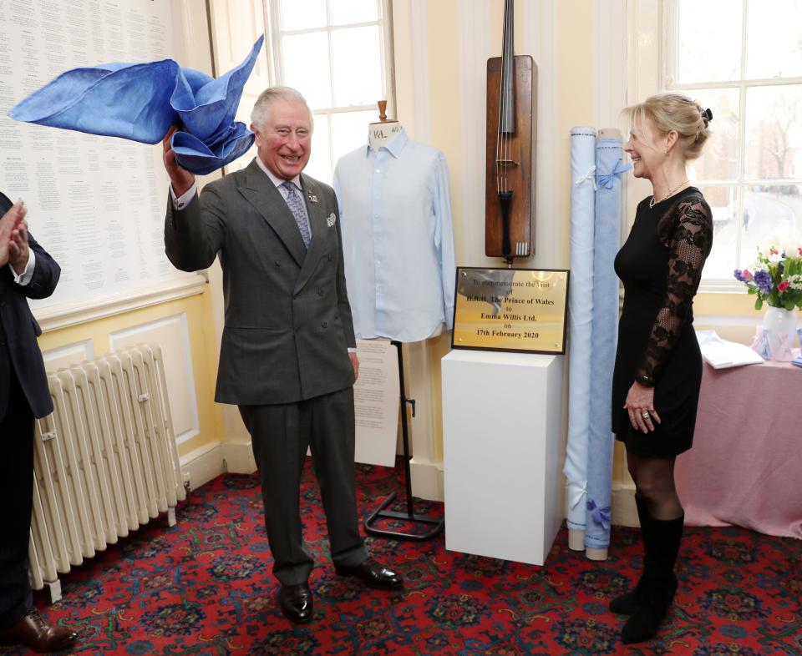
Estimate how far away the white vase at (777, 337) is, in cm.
280.3
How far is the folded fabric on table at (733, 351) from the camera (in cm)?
285.0
